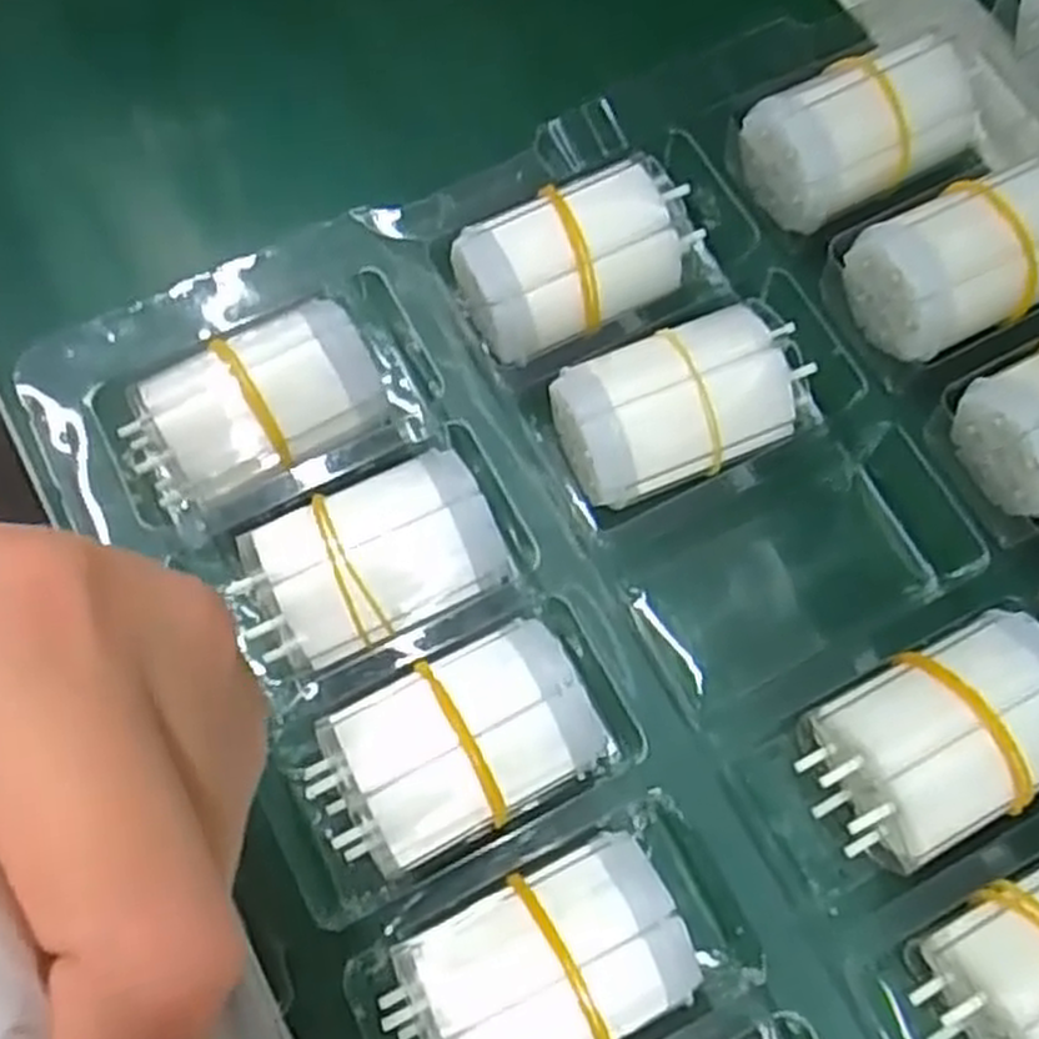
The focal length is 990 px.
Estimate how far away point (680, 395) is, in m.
0.25
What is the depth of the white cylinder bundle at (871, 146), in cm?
28.7
